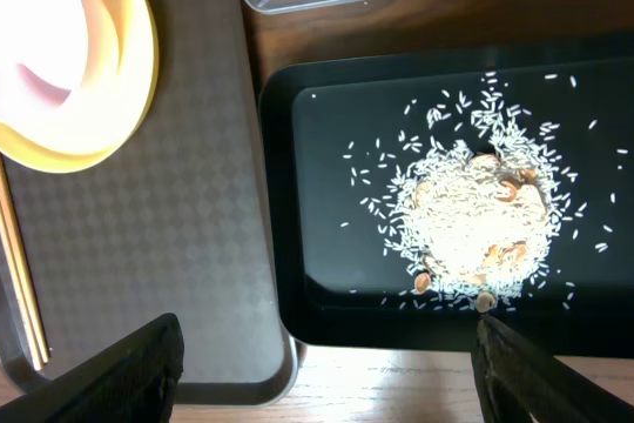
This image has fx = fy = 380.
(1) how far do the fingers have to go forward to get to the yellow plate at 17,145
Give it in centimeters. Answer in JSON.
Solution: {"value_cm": 22.9}
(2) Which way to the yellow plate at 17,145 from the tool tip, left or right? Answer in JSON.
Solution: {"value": "left"}
